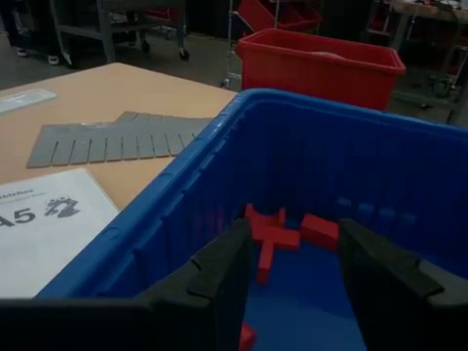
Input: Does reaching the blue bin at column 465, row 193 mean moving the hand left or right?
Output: right
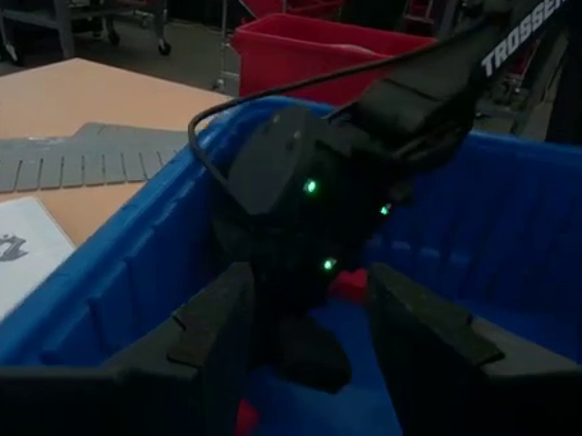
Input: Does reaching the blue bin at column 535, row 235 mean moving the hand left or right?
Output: right
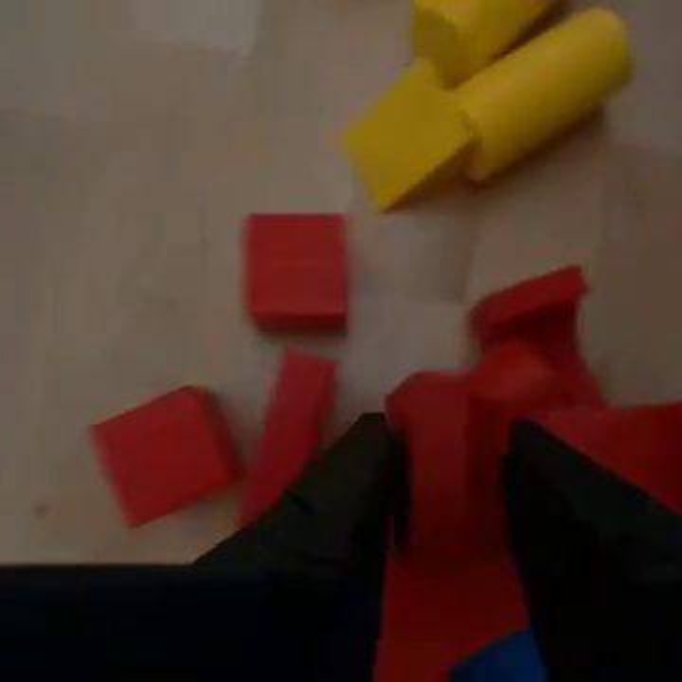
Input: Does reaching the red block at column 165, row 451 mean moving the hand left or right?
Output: left
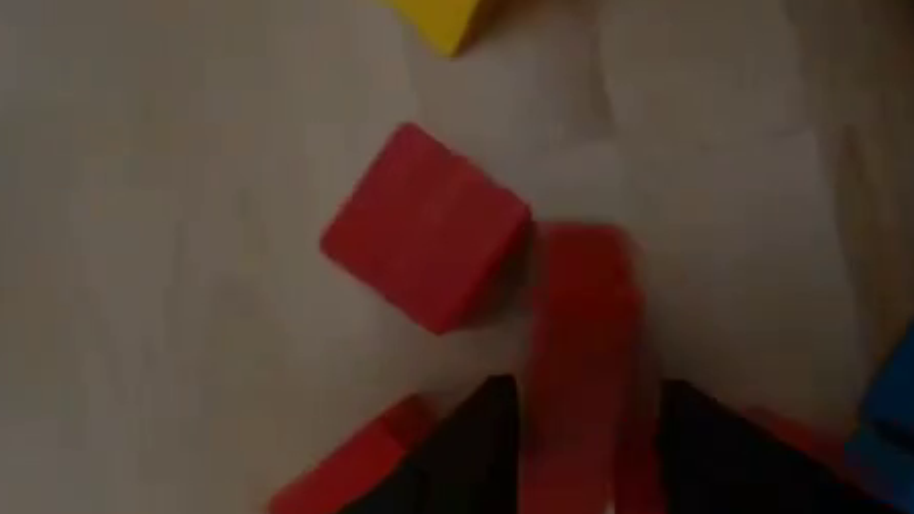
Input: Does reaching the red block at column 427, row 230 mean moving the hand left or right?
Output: left
